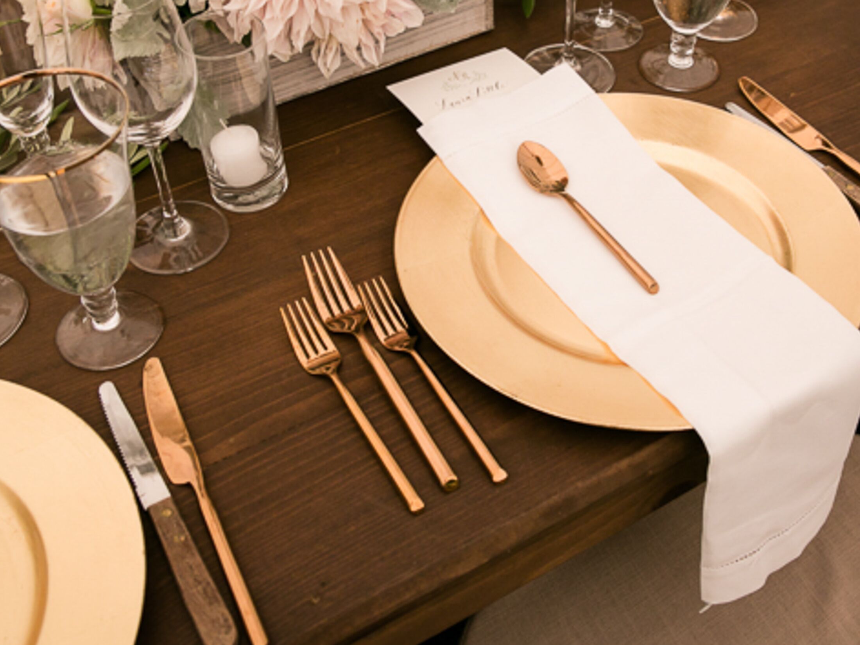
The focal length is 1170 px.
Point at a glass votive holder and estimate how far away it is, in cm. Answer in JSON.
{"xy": [236, 120], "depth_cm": 80.4}
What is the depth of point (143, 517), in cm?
63.1
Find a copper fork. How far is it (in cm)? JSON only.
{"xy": [352, 322], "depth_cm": 72.8}
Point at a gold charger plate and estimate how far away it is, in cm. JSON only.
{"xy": [546, 327], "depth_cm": 71.1}
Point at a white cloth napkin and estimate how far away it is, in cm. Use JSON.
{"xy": [689, 329], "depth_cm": 70.7}
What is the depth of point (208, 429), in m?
0.674
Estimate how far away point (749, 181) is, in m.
0.816
